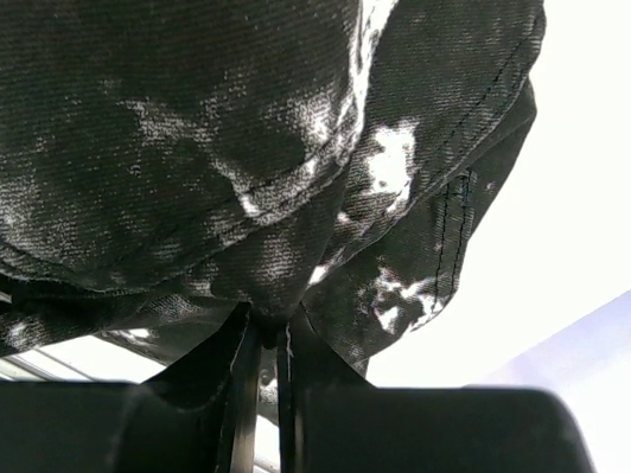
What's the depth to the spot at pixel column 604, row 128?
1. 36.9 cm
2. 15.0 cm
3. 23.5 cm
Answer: 3
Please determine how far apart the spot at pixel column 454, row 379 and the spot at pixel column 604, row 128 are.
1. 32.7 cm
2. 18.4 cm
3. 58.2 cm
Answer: 2
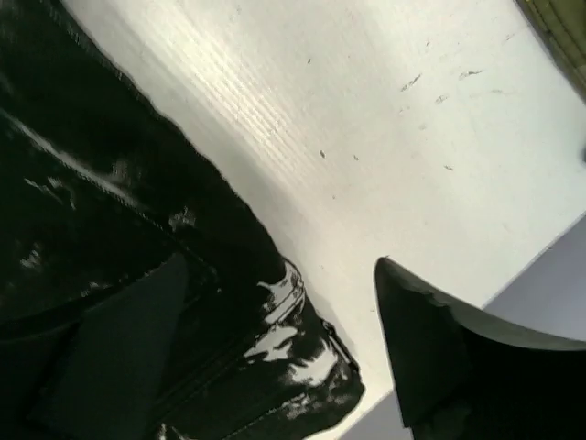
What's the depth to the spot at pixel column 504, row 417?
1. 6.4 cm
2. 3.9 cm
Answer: 1
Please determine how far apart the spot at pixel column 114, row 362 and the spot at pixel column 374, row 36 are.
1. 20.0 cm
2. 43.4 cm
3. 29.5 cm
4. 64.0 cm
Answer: 1
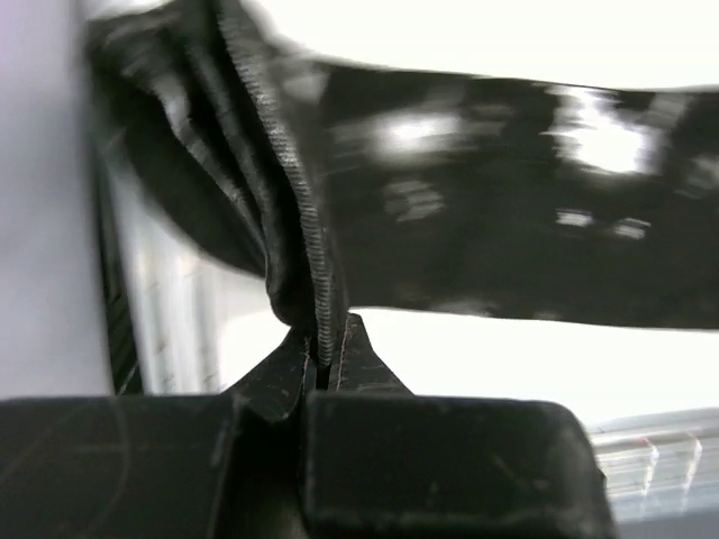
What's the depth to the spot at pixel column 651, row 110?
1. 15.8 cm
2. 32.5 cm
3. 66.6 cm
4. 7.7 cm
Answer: 2
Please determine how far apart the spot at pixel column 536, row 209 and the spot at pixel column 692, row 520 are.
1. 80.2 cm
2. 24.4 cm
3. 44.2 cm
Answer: 3
